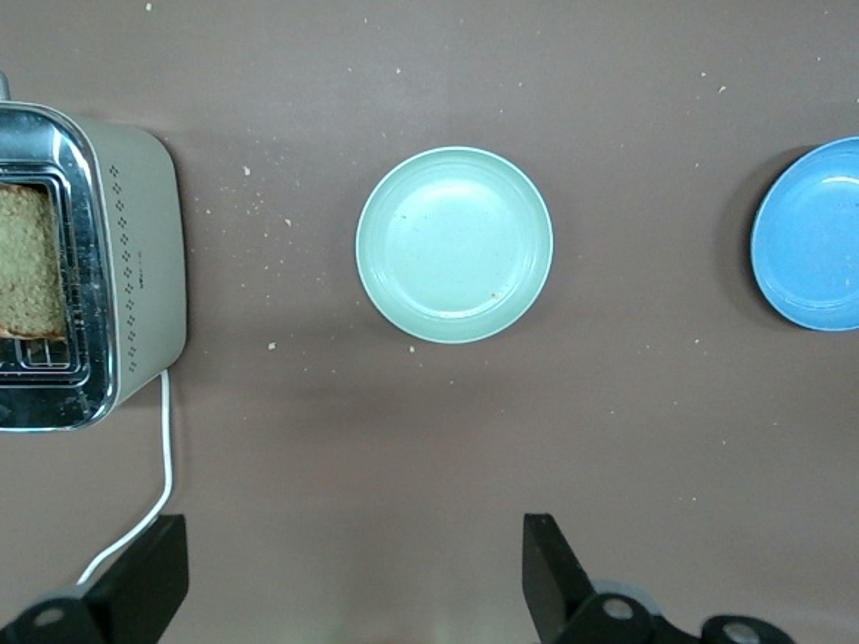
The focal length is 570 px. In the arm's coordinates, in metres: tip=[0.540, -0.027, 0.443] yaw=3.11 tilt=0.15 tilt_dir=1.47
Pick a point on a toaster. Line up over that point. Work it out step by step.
Toaster: at (105, 175)
Going straight down, the gripper lands at: (387, 270)
Offset right in the picture ~ -0.205 m
Offset up in the picture ~ 0.103 m
Picture right, in the arm's axes = (cos(yaw), sin(yaw)) = (cos(3.11), sin(3.11)) = (-1.000, 0.032)
Picture up, in the arm's axes = (-sin(yaw), cos(yaw)) = (-0.032, -1.000)
Move = offset right * picture right + offset up * picture up = -0.205 * (-1.000, 0.032) + 0.103 * (-0.032, -1.000) = (0.202, -0.110) m
Goal = tip + move = (0.540, -0.027) + (0.202, -0.110) = (0.742, -0.137) m
Length of the move = sqrt(0.202**2 + (-0.110)**2) = 0.230 m
Already lined up (within 0.02 m)? 0.230 >= 0.02, so no
